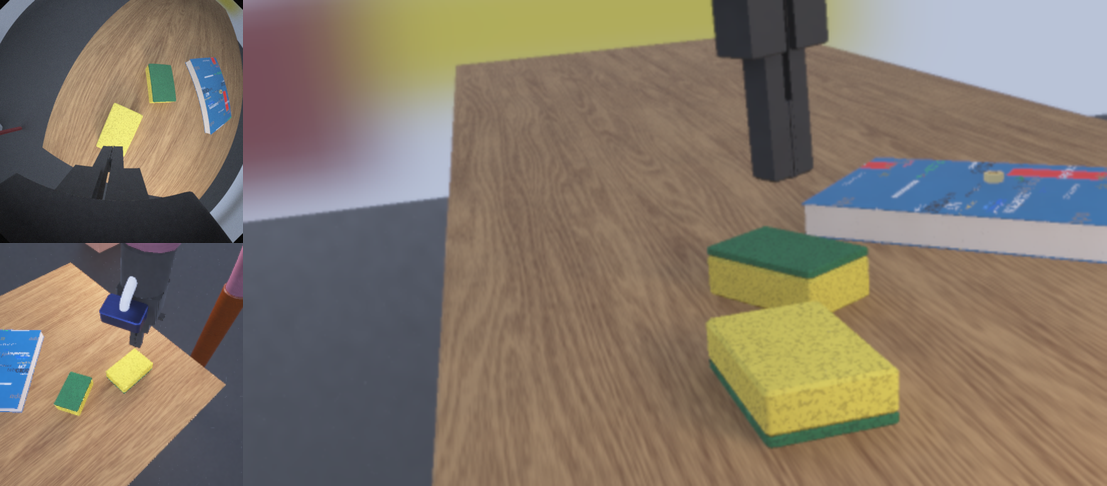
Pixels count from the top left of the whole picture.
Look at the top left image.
distance from camera to the book near x=209, y=92:
21.9 cm.
depth reading for the nut near x=220, y=91:
21.9 cm.
the sponge near x=119, y=127 distance to camera:
21.8 cm.
sensor-to-spot at x=150, y=48 distance:
22.8 cm.
the spot at x=123, y=66 camera range:
23.2 cm.
the spot at x=113, y=106 camera depth:
21.3 cm.
range to the spot at x=142, y=11:
20.8 cm.
